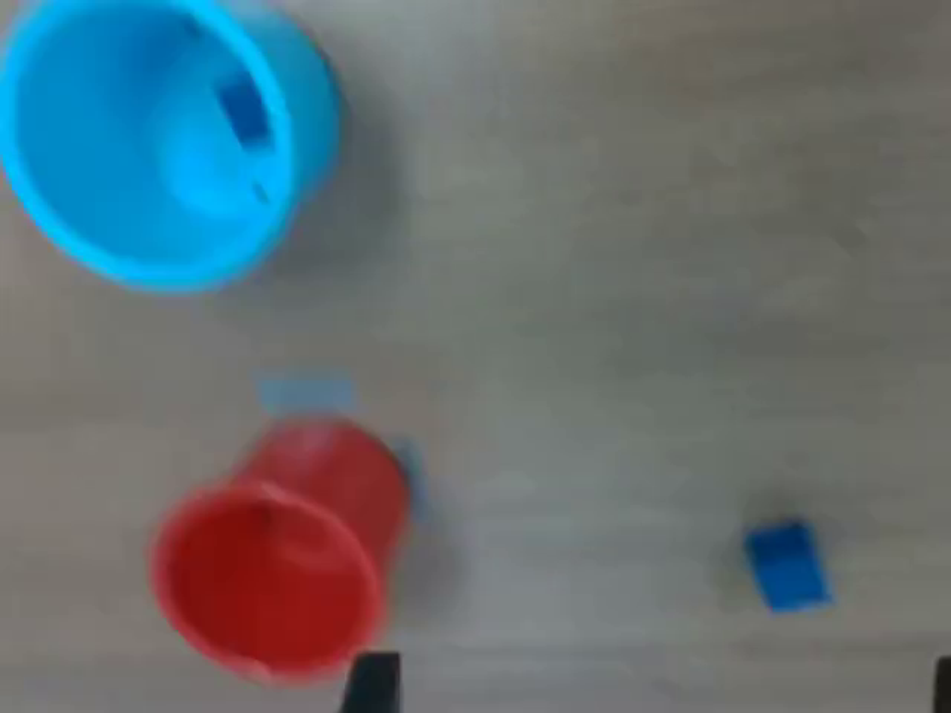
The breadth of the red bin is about 4.2 inches.
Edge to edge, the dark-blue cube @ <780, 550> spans 1.0 inches.
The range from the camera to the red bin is 16.5 inches.
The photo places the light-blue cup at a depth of 13.7 inches.
